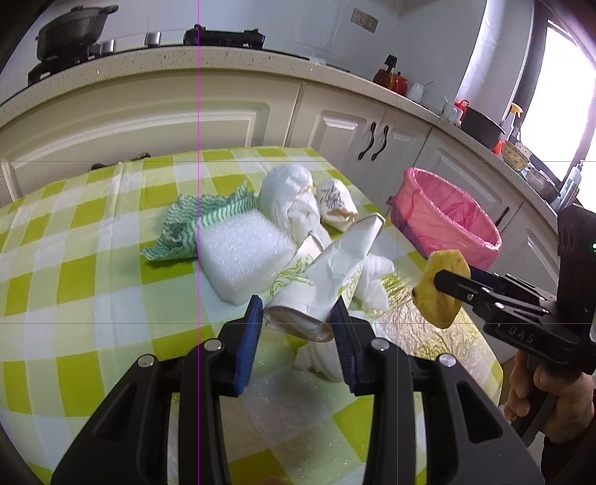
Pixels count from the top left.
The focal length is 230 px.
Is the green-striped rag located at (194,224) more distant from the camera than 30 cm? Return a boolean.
False
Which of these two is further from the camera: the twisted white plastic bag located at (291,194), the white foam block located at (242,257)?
twisted white plastic bag
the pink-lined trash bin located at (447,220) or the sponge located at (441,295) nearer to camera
sponge
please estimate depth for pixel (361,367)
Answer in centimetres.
6.8
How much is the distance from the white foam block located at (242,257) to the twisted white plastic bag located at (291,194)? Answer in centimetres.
9.7
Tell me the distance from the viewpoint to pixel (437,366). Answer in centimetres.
6.1
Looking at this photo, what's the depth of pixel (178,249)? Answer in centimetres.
19.1
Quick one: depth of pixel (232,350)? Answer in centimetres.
7.6
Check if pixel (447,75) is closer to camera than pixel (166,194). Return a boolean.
False
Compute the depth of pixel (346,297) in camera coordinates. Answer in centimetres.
12.7
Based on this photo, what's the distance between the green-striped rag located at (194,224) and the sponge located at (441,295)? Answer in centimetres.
23.0
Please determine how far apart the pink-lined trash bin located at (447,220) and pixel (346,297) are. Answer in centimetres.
25.5
